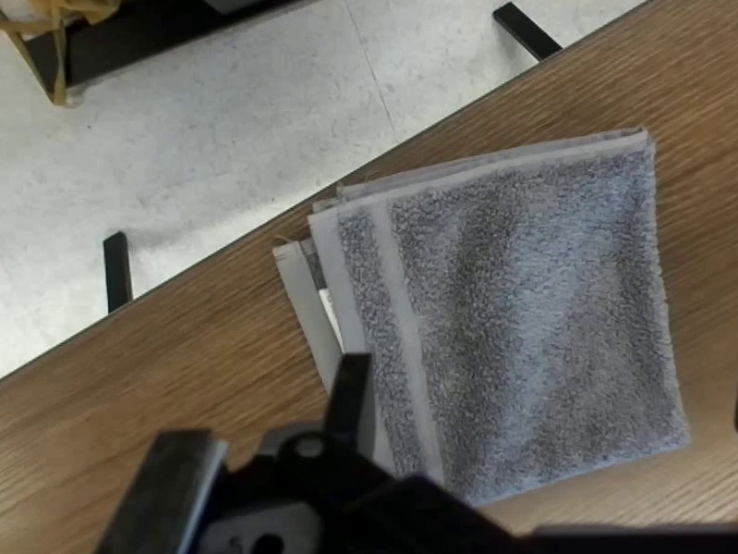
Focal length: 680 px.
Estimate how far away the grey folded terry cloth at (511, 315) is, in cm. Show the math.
Real span ~ 19.3 cm
Edge pixels: (474, 157), (552, 483)
Apparent span = sqrt((552 - 474)**2 + (483 - 157)**2) = 335 px
Distance from the camera = focal length * real span / apparent span = 680 * 19.3 / 335 = 39.2 cm
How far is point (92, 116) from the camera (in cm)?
98.9
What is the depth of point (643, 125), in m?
0.360
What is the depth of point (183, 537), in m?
0.091
